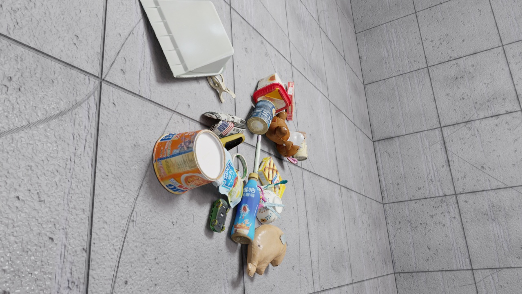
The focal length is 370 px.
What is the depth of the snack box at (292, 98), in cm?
152.1
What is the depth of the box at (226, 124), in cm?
109.3
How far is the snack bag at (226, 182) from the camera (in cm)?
100.7
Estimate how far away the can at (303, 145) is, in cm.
155.0
